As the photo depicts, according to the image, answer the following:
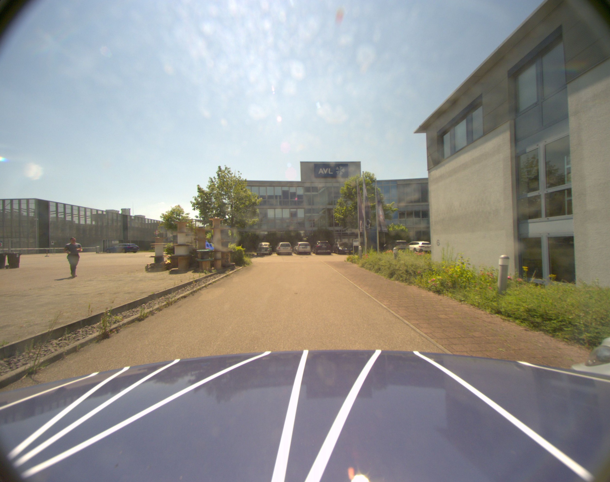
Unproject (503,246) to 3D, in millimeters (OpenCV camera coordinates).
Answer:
(8218, 132, 8930)

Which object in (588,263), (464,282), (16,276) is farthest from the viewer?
(16,276)

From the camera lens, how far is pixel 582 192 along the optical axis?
6288 millimetres

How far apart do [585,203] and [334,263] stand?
11989 millimetres

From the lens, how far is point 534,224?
7.83 m

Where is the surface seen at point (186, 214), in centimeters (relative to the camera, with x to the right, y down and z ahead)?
(-1749, -422, 3123)

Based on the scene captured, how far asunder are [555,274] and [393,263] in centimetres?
682

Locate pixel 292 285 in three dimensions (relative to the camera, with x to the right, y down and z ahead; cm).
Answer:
(-52, 162, 821)

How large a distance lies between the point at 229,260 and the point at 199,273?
2.22 metres

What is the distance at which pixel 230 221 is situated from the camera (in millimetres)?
24753

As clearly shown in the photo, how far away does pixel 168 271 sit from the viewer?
38.5ft

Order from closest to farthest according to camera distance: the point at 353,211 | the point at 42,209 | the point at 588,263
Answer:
the point at 588,263 < the point at 353,211 < the point at 42,209

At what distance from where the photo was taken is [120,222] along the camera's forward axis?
2008 inches

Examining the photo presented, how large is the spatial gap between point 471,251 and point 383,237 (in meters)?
21.3

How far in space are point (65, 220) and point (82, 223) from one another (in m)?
3.10

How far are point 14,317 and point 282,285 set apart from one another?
6.63 metres

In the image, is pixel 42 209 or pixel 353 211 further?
pixel 42 209

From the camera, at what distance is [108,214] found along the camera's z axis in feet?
157

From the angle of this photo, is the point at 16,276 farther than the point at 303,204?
No

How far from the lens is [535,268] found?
8.25 metres

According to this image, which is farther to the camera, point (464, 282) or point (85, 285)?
point (85, 285)

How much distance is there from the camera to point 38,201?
3491 centimetres

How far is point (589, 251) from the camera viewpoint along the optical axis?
6.18 metres
